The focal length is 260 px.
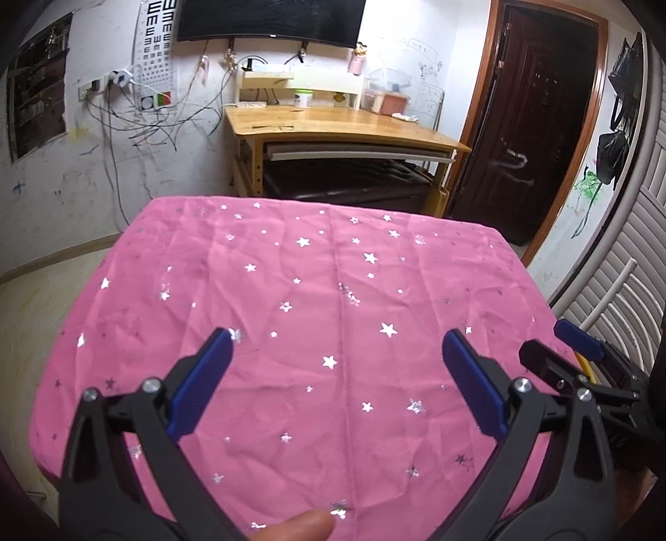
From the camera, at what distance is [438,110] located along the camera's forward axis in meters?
1.681

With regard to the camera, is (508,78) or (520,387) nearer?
(520,387)

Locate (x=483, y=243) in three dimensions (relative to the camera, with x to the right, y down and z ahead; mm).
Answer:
(230, -30, 357)

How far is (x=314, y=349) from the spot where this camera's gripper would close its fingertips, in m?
0.070

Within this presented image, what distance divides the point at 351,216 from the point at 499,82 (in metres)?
1.901

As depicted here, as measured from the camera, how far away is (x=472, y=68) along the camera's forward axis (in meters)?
1.277

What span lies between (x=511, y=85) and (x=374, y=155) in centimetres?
144.0

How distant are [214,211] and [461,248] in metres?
0.342

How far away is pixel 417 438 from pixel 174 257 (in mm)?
280

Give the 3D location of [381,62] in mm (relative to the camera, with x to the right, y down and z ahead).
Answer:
(276, -1272, 1246)

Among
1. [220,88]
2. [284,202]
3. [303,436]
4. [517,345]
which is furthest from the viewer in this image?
[220,88]

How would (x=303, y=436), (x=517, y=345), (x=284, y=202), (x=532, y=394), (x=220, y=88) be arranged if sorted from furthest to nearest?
(x=220, y=88), (x=284, y=202), (x=517, y=345), (x=303, y=436), (x=532, y=394)

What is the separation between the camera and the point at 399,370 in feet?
0.606

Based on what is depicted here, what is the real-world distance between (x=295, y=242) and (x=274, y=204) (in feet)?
0.285

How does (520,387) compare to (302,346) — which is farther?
(302,346)

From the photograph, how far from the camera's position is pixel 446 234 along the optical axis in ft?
1.157

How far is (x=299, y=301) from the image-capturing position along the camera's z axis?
8.84 inches

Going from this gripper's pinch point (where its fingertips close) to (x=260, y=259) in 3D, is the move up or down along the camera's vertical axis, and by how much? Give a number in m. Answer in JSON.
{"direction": "up", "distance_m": 0.038}

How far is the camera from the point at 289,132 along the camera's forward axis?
715 mm

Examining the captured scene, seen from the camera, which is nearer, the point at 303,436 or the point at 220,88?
the point at 303,436

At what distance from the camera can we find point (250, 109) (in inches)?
39.61

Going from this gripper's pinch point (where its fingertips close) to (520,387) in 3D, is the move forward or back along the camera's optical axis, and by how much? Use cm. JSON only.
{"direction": "back", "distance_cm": 7.0}

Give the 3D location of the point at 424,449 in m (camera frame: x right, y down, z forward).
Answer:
(0.060, 0.129, 0.135)

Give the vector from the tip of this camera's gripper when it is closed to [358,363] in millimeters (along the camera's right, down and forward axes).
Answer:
(16, 42, 55)

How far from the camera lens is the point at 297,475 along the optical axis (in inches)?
4.52

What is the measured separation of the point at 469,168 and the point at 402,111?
2.406 feet

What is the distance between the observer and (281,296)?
0.738 feet
